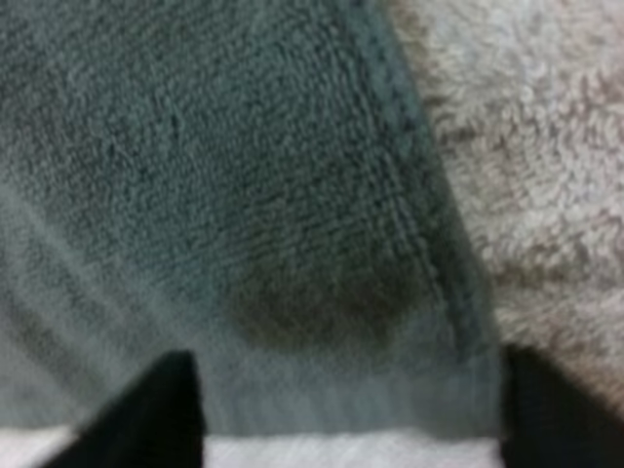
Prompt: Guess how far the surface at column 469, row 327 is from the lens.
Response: 11.3 cm

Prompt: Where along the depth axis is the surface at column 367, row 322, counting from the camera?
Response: 12.3 cm

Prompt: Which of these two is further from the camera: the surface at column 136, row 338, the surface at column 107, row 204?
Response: the surface at column 136, row 338

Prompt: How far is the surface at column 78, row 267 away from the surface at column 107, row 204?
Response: 2.2 cm

